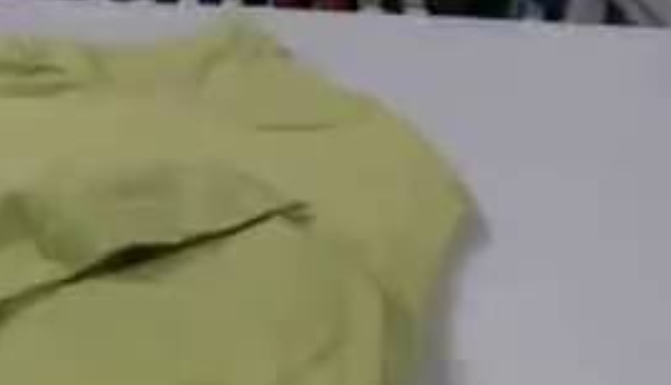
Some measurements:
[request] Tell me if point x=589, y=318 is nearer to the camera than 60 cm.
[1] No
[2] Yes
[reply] 2
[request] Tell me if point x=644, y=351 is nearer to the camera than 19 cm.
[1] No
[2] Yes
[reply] 1
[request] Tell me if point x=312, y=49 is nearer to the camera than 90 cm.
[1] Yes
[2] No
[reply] 1
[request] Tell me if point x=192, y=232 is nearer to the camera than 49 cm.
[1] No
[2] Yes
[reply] 2
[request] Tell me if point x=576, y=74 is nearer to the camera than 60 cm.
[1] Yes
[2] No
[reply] 1
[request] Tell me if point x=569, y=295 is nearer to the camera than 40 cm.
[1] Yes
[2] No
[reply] 1
